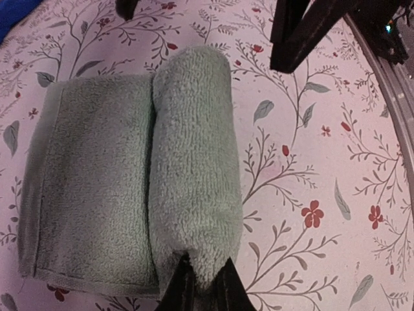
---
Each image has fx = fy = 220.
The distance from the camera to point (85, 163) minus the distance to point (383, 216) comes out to -2.2 cm.
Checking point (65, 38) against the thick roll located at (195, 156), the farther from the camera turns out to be point (65, 38).
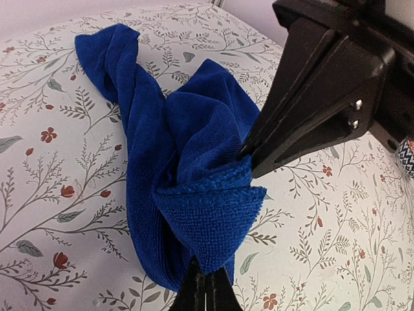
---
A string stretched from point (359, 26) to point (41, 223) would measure 22.1 cm.
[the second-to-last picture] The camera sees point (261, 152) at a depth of 14.5 cm.
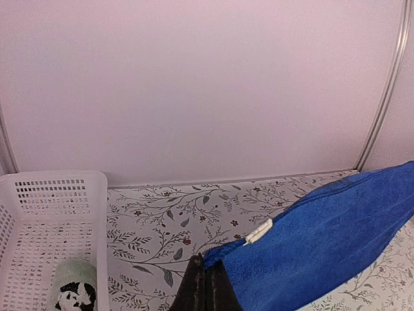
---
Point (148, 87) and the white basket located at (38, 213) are 36.4 cm apart.
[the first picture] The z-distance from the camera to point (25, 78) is 15.6 cm.
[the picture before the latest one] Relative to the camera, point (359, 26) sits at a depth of 6.9 cm.
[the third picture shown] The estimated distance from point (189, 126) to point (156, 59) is 17.0 cm.
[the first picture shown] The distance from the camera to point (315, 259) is 11.8 cm.
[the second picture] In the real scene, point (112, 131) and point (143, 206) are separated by 8.7 cm, point to point.
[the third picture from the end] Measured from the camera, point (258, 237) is 12.2 cm away.
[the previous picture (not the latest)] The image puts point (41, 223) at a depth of 12.5 cm.
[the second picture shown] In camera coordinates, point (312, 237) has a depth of 19.1 cm.
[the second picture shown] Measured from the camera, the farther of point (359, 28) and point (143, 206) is point (143, 206).
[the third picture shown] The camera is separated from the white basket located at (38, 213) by 36.9 cm.
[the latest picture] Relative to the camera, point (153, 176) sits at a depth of 55.1 cm.
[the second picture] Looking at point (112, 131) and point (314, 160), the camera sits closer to point (112, 131).
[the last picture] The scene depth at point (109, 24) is 34.9 cm.
